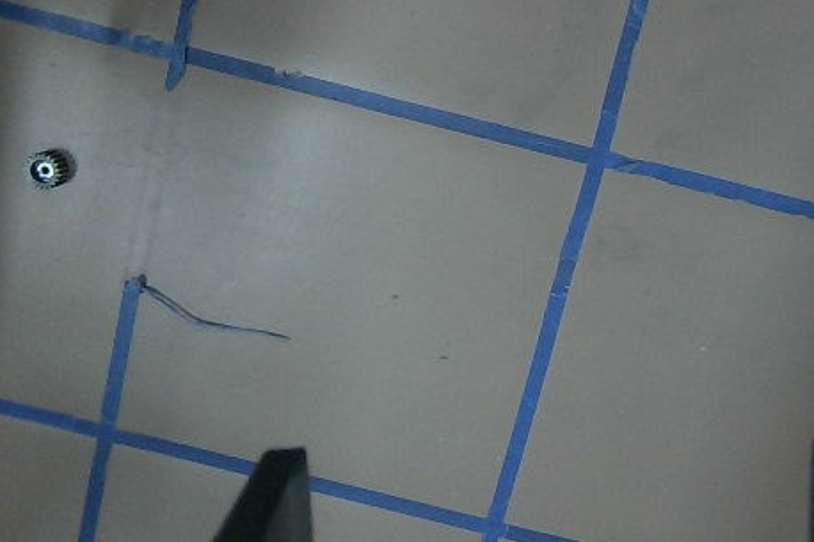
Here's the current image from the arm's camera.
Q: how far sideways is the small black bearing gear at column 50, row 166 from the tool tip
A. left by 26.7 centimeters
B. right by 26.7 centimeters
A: A.
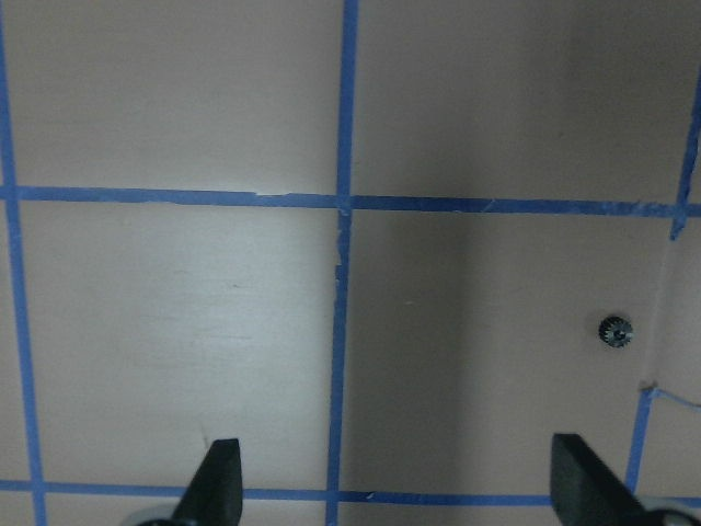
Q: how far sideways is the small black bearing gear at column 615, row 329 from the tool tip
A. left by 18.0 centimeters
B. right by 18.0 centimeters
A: B.
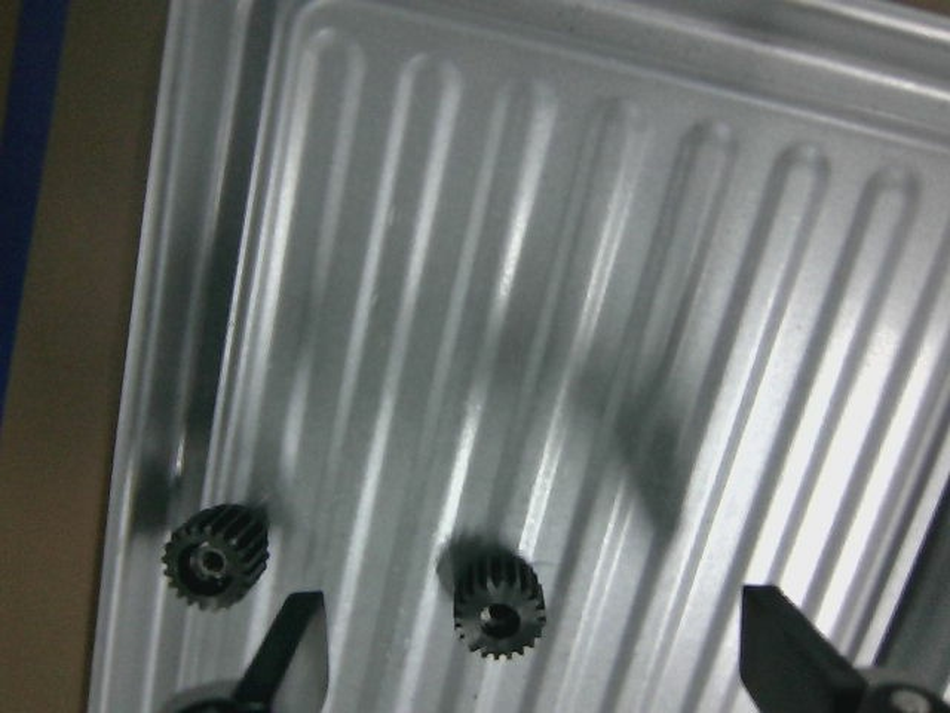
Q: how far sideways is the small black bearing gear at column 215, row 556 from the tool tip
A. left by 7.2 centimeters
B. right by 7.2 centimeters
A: A.
